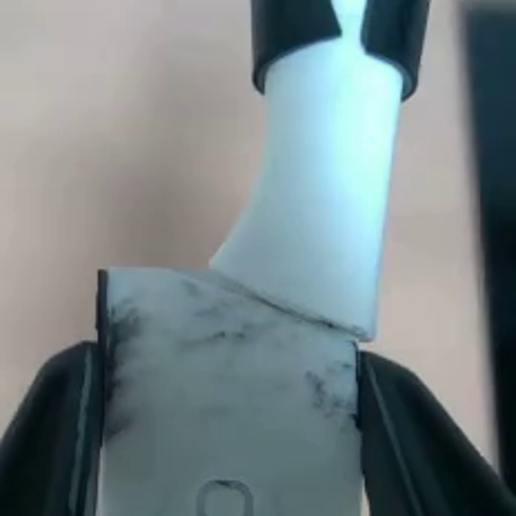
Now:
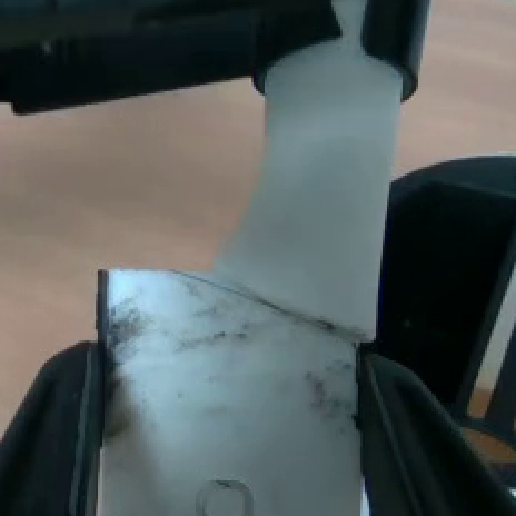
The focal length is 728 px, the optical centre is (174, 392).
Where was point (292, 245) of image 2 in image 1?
moved
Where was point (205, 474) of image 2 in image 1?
moved
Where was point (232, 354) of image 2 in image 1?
moved
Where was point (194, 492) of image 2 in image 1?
moved
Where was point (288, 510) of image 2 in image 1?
moved
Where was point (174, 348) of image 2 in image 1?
moved
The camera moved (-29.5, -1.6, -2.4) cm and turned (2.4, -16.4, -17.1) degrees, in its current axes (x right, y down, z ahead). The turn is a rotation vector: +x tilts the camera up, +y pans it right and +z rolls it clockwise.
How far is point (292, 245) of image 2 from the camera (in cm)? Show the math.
In image 1: it moved, so can't triangulate
Depth ~ 12.6 cm
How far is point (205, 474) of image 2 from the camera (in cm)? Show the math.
In image 1: it moved, so can't triangulate
Depth ~ 12.3 cm
